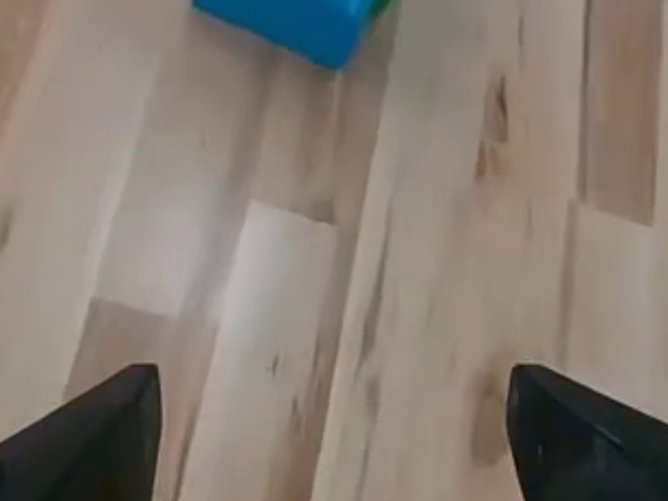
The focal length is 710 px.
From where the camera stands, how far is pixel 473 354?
0.275 metres

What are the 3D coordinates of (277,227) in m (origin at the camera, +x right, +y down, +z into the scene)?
(-0.021, -0.008, 0.261)

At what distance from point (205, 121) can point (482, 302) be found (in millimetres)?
126

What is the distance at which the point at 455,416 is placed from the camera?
26.6 centimetres

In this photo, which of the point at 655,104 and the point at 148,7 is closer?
the point at 148,7

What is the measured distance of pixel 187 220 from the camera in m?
0.249

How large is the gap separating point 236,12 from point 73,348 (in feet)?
0.445

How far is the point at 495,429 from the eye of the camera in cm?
26.9

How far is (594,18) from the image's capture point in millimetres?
342

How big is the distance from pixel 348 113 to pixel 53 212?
11.9 cm

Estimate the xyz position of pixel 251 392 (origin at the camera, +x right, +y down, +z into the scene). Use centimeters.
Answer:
(-2.8, 4.9, 24.1)

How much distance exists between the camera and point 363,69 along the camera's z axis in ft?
0.957

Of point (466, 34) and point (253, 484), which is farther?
point (466, 34)

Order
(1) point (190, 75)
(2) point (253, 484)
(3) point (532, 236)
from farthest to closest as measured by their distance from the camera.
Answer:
(3) point (532, 236)
(1) point (190, 75)
(2) point (253, 484)

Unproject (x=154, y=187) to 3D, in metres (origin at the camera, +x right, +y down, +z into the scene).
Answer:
(-0.063, -0.022, 0.248)

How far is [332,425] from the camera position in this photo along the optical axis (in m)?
0.248

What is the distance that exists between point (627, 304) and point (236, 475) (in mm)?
179

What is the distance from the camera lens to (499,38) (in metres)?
0.320

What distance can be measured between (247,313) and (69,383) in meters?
0.064

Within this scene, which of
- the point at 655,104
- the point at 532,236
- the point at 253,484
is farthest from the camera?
the point at 655,104

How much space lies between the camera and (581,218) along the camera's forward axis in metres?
0.309

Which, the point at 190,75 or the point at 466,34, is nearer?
the point at 190,75

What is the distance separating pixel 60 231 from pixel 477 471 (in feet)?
0.562
